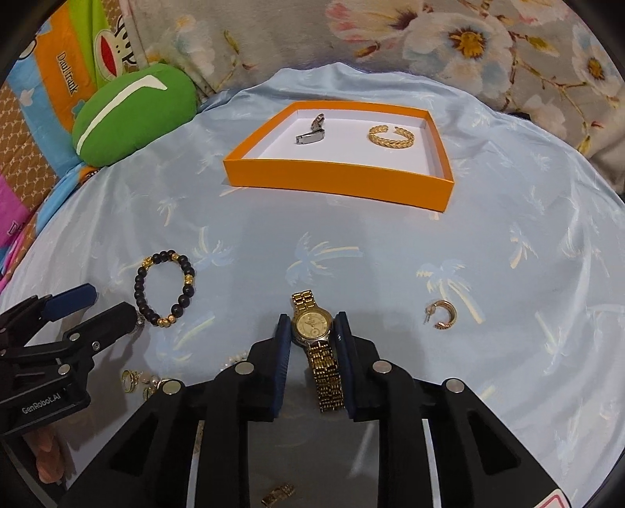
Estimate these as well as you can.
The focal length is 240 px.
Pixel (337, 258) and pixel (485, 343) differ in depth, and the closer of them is pixel (485, 343).
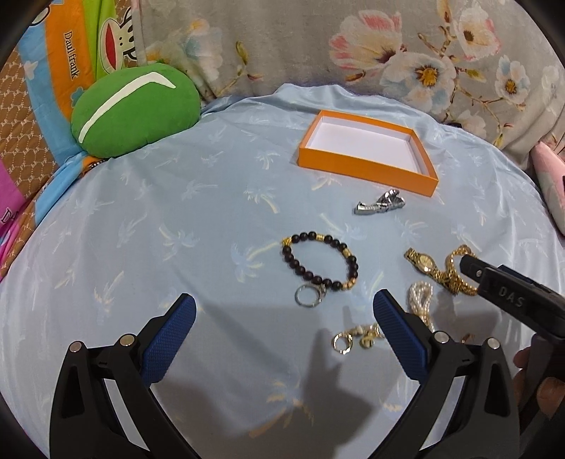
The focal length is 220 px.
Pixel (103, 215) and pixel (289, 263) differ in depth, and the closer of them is pixel (289, 263).
